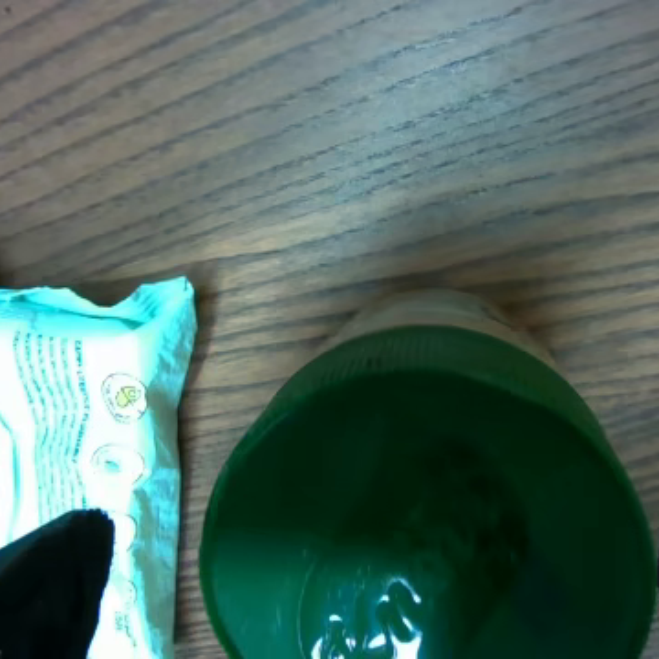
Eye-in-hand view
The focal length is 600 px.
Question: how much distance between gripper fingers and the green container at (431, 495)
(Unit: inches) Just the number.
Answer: 0.9

